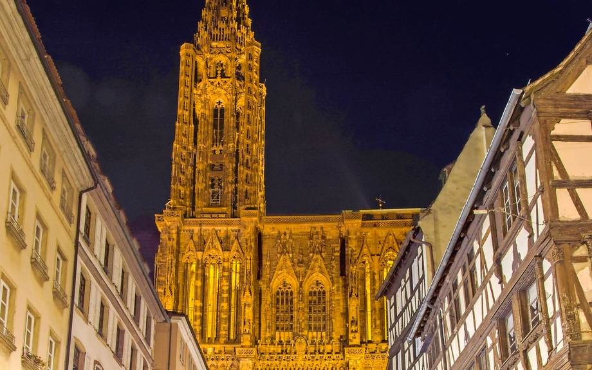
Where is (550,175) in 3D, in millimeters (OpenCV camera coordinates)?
(4983, -176, 20516)

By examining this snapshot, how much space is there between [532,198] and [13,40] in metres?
10.9

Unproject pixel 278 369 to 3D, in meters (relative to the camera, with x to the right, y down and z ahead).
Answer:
(-1.15, 12.40, 70.62)

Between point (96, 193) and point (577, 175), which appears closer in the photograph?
point (577, 175)

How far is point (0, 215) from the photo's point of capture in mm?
20625

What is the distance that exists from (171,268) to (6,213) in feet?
166

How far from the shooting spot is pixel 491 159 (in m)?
23.4

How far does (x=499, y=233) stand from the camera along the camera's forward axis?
933 inches

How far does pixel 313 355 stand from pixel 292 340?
70.7 inches

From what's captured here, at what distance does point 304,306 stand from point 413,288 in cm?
3758

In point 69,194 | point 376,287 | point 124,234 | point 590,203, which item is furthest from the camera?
point 376,287

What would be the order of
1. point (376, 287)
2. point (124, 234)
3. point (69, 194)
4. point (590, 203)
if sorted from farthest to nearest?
point (376, 287), point (124, 234), point (69, 194), point (590, 203)

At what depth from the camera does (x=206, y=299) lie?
237 feet

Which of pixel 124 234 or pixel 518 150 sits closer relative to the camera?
pixel 518 150

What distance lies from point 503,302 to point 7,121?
1116 cm

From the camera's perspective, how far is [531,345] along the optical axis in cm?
2106

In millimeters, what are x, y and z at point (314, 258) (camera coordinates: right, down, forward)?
(1299, 5198, 74250)

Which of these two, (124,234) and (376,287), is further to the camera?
(376,287)

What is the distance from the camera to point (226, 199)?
7488 cm

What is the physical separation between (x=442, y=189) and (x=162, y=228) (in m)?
40.4

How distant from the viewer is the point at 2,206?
20.8 metres

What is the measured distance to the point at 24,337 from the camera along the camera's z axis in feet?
72.3

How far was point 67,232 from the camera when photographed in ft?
85.4
